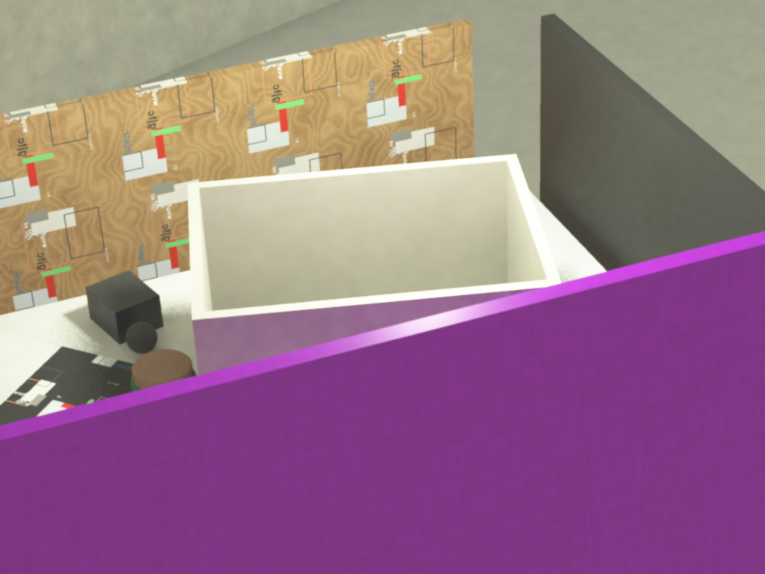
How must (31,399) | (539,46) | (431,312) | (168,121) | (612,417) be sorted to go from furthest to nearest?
1. (539,46)
2. (168,121)
3. (31,399)
4. (431,312)
5. (612,417)

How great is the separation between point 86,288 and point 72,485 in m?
0.826

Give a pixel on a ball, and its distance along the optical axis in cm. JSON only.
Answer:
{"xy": [141, 337], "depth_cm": 225.9}

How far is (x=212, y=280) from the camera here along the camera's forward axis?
225.8 centimetres

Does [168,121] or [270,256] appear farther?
[168,121]

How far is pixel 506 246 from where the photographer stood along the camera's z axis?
7.469 feet

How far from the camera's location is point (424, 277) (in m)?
2.288

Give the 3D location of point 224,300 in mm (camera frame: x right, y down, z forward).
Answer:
(-197, 16, 2275)

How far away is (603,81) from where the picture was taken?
232.9 centimetres

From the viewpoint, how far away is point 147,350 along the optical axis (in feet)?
7.451

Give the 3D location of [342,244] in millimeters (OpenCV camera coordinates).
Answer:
(-49, -53, 2249)

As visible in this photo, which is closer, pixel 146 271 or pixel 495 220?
pixel 495 220

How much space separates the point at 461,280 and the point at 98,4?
268.5 cm

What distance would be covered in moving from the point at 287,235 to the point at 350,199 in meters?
0.090

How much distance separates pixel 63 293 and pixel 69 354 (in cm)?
42.3

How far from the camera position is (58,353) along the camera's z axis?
224.4 centimetres

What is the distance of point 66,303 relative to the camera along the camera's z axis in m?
2.391

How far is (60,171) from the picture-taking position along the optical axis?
2.551 metres
